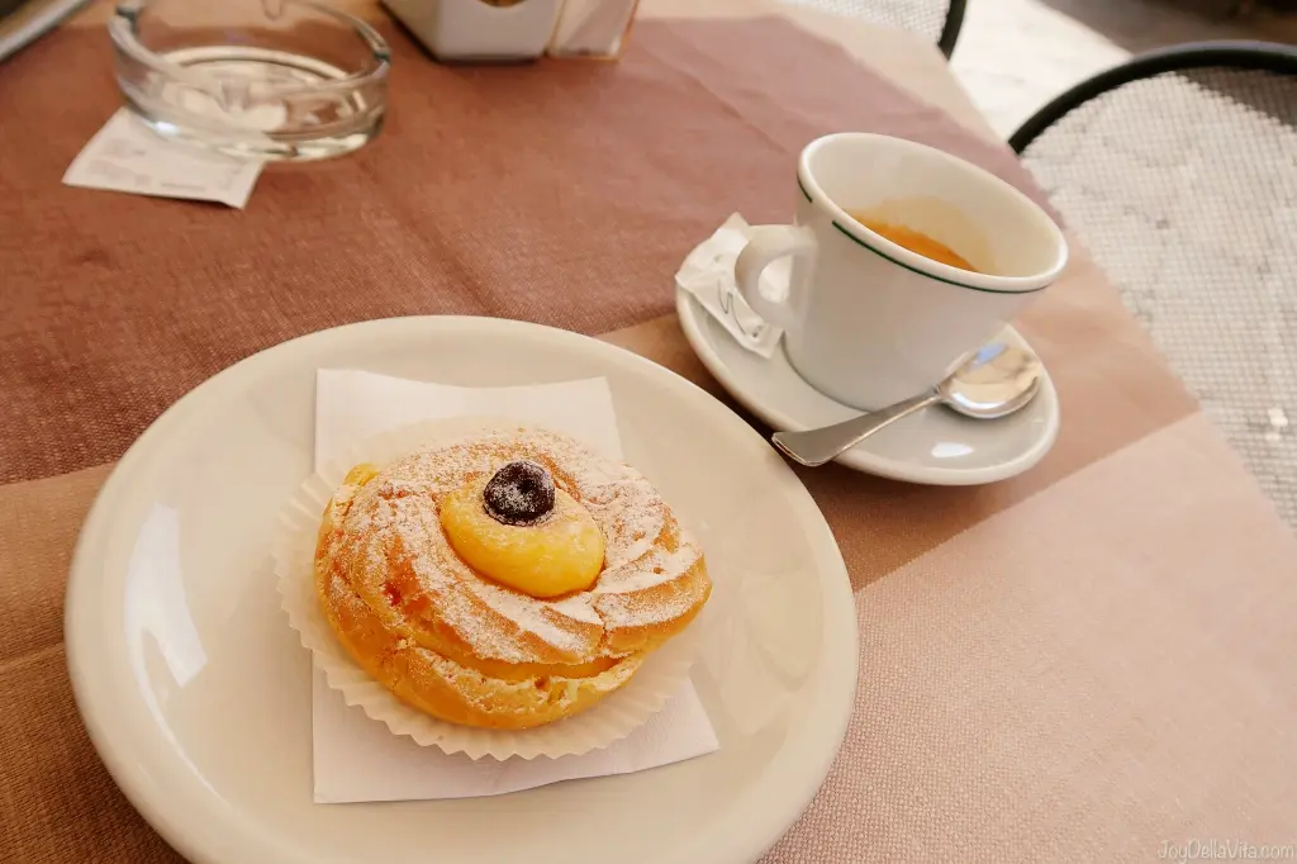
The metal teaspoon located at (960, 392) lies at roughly 378 mm from the camera.
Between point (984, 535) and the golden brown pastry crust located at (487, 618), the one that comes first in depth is the golden brown pastry crust located at (487, 618).
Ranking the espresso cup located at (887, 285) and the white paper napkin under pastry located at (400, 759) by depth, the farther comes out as the espresso cup.
